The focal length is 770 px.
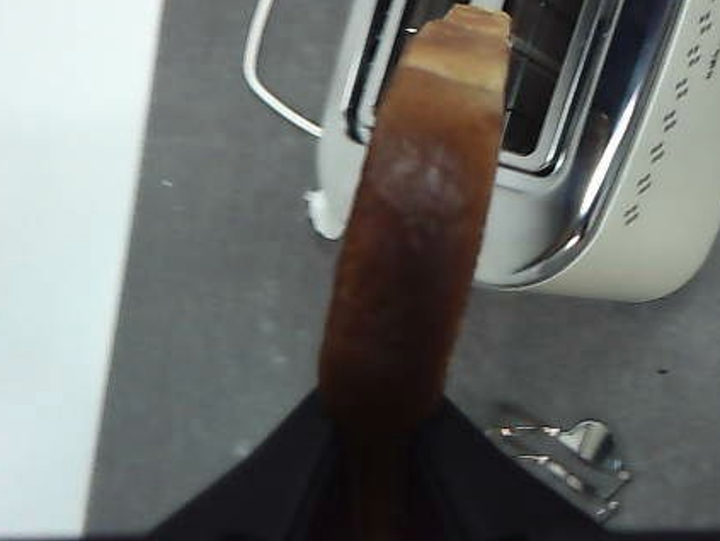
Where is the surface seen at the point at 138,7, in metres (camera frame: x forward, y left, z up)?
(0.754, 0.217, 0.259)

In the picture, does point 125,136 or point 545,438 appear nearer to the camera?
point 545,438

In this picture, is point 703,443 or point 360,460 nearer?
point 360,460

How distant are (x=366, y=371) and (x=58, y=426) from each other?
71.8cm

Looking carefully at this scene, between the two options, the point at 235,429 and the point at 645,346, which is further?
the point at 235,429

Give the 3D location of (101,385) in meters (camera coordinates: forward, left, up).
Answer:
(0.776, 0.254, -0.113)

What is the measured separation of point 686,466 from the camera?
434 mm

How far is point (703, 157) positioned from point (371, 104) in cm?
15.5

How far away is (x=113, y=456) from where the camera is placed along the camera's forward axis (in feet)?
2.48

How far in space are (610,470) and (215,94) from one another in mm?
468

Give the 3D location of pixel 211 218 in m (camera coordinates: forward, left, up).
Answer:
(0.698, 0.133, 0.047)

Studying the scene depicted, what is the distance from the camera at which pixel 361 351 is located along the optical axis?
0.323ft

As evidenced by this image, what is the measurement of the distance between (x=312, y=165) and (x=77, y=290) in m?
0.28

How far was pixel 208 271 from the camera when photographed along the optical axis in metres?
0.69

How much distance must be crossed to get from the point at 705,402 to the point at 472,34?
1.242 ft

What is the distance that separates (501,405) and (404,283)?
43.0cm

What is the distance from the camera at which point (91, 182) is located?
0.74 meters

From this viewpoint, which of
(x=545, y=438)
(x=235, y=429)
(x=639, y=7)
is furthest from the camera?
(x=235, y=429)

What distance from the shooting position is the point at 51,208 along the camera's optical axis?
2.339 feet

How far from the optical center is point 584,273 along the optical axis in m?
0.32

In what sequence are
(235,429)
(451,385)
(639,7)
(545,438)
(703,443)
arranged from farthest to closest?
1. (235,429)
2. (451,385)
3. (545,438)
4. (703,443)
5. (639,7)

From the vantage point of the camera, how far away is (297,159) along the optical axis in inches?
25.13

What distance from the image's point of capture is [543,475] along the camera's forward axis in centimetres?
48.5
